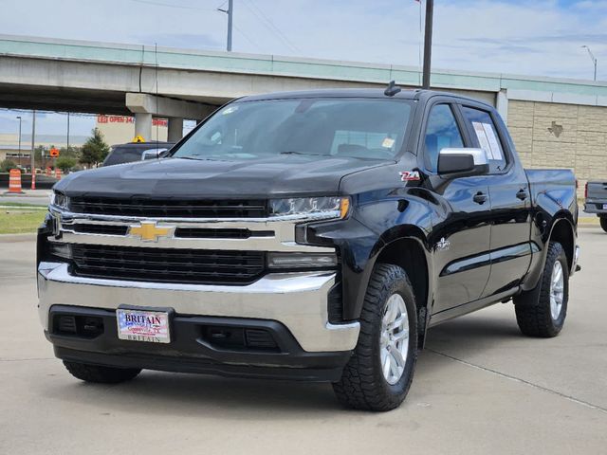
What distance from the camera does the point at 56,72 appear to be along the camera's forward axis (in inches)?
1750

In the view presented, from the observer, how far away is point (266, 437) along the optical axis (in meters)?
4.98

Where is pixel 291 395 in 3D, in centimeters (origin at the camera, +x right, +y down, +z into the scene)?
(-7, 102, 596)

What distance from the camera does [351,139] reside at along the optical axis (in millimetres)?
6355

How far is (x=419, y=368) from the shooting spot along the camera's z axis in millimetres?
6934

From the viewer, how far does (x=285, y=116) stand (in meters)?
6.73

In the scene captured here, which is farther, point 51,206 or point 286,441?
point 51,206

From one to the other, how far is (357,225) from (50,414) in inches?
78.5

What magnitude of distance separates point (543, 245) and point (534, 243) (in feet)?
0.82

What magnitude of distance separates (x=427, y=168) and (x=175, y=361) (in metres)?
2.08

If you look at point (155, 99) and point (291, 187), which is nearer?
point (291, 187)

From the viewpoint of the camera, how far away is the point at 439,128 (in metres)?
6.81

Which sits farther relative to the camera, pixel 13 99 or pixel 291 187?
pixel 13 99

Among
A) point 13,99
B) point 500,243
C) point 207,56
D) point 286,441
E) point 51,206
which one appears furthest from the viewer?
point 13,99

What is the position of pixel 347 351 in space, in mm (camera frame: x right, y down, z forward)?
(230, 645, 5145)

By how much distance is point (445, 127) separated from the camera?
6.92 meters

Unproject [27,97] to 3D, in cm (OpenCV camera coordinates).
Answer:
(-1564, -738, 5581)

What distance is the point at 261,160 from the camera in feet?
19.2

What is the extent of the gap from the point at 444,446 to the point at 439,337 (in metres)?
3.51

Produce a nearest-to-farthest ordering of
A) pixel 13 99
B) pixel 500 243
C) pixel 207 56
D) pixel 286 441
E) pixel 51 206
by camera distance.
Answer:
pixel 286 441, pixel 51 206, pixel 500 243, pixel 207 56, pixel 13 99

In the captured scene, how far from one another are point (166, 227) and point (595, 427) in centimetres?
256

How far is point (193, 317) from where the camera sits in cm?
510

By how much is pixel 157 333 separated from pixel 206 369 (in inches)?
12.8
